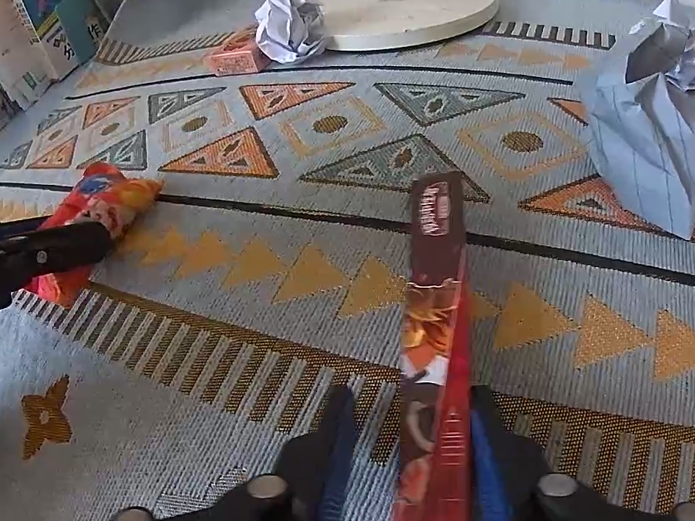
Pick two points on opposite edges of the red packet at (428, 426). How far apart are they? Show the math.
Real size ≈ 1.7 cm
Endpoints: (400, 425), (468, 429)
Size in the image = √((468 - 400)² + (429 - 425)²) = 68 px
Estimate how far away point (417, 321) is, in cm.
12.6
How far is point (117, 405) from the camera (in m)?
0.14
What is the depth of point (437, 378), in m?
0.11
